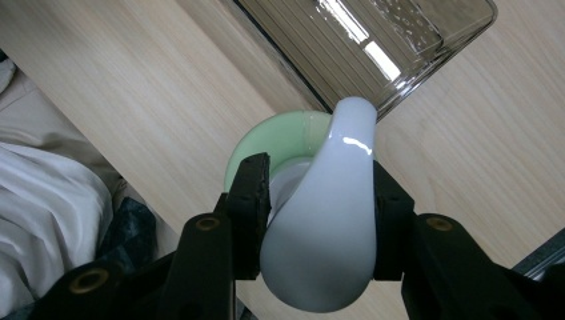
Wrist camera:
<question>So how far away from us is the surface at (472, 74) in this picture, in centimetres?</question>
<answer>30.9</answer>
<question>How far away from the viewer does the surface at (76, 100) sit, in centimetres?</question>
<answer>32.5</answer>
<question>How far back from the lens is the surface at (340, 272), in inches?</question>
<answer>3.1</answer>
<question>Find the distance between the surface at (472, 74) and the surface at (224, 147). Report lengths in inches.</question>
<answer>11.0</answer>
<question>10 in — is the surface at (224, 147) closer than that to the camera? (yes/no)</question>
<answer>no</answer>
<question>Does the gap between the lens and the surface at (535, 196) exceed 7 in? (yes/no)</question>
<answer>yes</answer>
